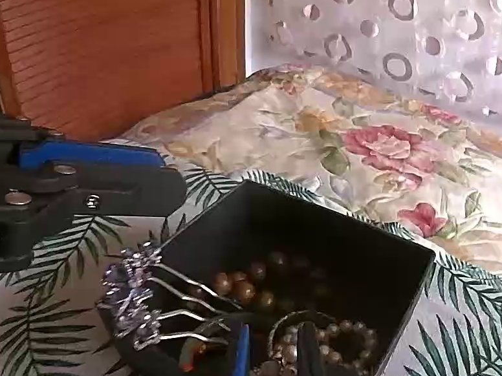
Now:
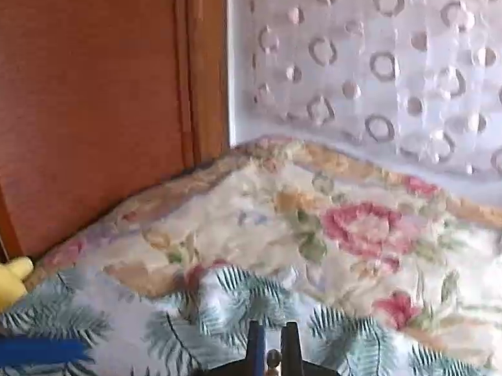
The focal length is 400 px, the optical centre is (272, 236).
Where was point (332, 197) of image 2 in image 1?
[352, 120]
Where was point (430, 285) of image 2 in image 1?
[453, 201]
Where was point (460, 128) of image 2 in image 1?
[477, 70]
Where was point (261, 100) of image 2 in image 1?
[278, 37]
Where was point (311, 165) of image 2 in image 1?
[331, 90]
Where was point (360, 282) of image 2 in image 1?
[384, 194]
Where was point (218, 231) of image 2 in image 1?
[240, 143]
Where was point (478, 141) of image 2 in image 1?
[495, 84]
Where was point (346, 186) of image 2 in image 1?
[366, 111]
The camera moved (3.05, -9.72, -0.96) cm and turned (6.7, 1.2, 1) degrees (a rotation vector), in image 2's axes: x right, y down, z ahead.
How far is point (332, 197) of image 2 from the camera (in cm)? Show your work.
Same point in image 1: (352, 120)
Lens distortion: too large to triangulate
Depth by eye ~ 117.0 cm
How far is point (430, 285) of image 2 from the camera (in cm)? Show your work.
Same point in image 1: (453, 201)
Lens distortion: too large to triangulate
Depth by eye ~ 83.9 cm
